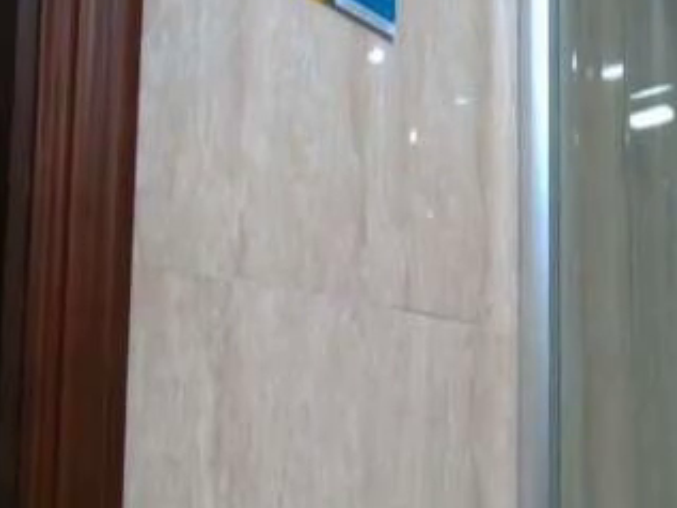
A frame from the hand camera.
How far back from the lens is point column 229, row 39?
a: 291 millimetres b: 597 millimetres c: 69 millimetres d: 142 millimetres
b

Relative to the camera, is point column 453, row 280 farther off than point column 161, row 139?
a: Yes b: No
a

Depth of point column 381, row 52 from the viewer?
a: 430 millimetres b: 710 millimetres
b

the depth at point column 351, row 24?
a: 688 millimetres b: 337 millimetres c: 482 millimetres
a

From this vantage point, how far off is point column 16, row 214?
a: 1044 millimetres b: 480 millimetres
b

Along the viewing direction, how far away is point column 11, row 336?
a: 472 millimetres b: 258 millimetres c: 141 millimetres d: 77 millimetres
a

